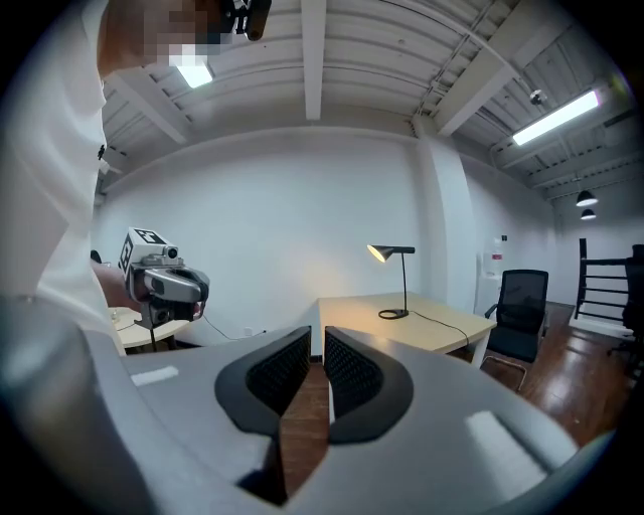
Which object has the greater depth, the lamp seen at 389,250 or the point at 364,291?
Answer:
The point at 364,291 is further.
